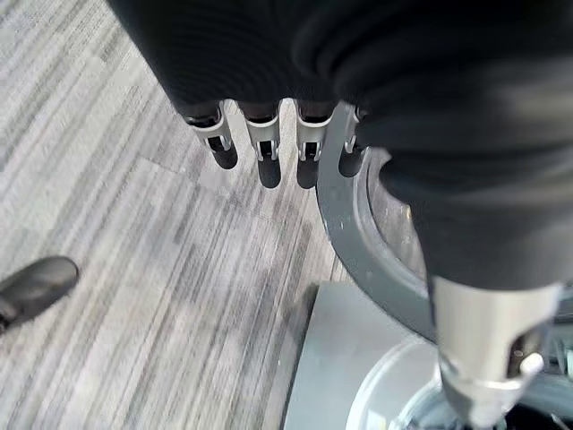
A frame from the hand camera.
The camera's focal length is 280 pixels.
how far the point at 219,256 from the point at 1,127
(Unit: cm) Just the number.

36.8

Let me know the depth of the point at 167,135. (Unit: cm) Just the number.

51.5

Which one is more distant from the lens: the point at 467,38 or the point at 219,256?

point at 219,256

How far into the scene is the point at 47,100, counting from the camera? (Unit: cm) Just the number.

42.5

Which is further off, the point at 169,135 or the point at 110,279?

point at 169,135

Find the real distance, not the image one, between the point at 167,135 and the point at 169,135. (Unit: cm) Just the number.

0.3

